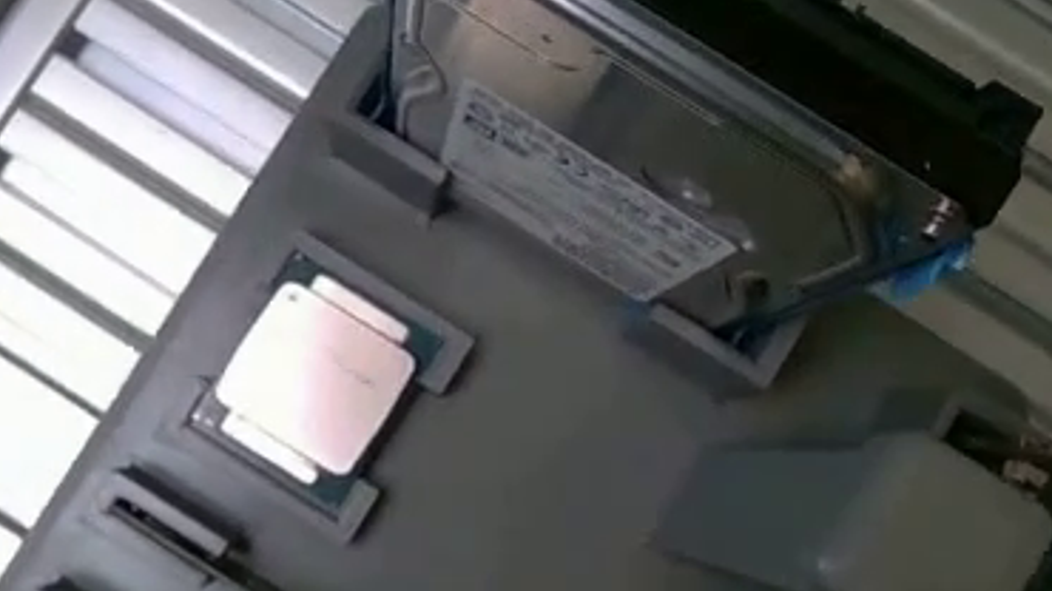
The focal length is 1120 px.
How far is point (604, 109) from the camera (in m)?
0.19
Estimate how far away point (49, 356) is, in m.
0.32
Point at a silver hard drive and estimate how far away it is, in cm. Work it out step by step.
Pixel: (575, 115)
Endpoints: (394, 1), (846, 286)
Apparent size = √((846 − 394)² + (286 − 1)²) = 534 px
Physical size ≈ 9.6 cm
Depth = focal length × physical size ÷ apparent size = 1120 × 9.6 ÷ 534 = 20.1 cm
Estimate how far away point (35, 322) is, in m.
0.32
